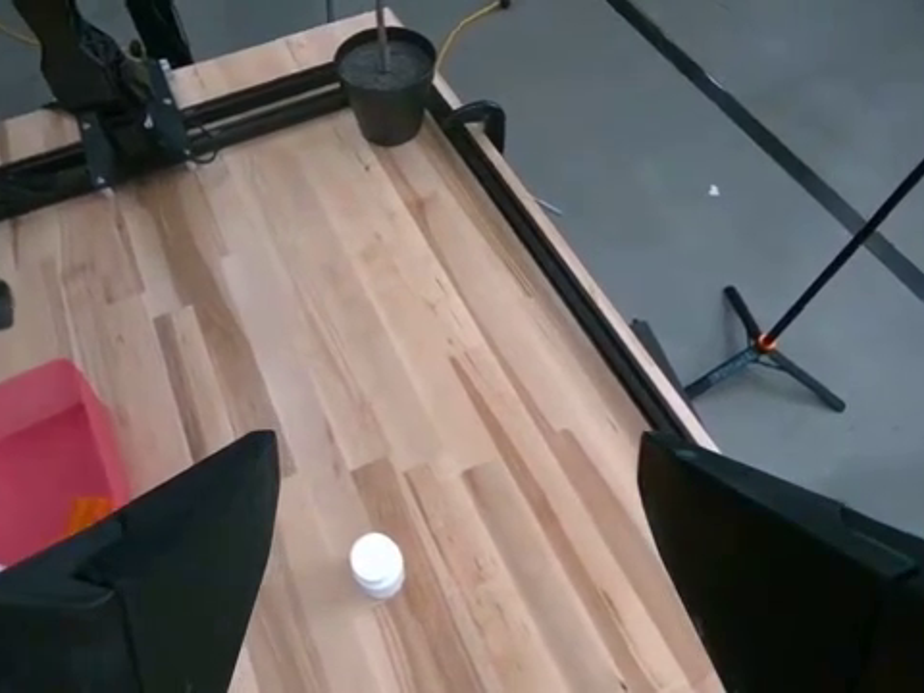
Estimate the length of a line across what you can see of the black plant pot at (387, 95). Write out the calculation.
Real span ≈ 10.0 cm
Edges: (343, 86), (430, 86)
Span in pixels = 430 − 343 = 87 px
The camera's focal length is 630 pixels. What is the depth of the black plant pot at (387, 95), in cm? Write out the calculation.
Distance = focal length × real span ÷ span in pixels = 630 × 10.0 ÷ 87 = 72.4 cm
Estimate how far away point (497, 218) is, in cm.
72.7
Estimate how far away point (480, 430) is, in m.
0.596
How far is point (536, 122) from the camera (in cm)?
204.9
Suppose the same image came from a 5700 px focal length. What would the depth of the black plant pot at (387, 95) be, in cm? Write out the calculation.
Distance = focal length × real span ÷ span in pixels = 5700 × 10.0 ÷ 87 = 655.2 cm
